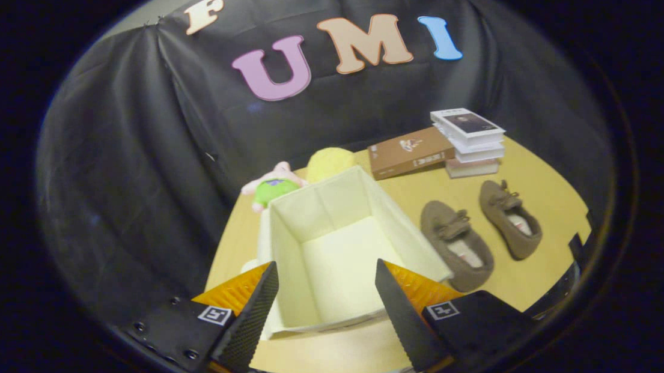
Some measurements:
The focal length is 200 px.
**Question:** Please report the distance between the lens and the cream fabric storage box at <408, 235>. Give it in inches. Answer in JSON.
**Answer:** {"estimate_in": 9}

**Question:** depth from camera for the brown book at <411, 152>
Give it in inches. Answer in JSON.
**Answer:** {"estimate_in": 21}

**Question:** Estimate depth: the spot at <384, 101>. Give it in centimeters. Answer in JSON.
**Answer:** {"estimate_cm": 75}

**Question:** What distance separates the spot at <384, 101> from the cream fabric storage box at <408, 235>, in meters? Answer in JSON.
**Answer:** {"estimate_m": 0.73}

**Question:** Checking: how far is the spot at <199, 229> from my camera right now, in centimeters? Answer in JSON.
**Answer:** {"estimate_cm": 71}

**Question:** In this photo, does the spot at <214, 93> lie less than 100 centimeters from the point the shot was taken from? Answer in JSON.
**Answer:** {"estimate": true}

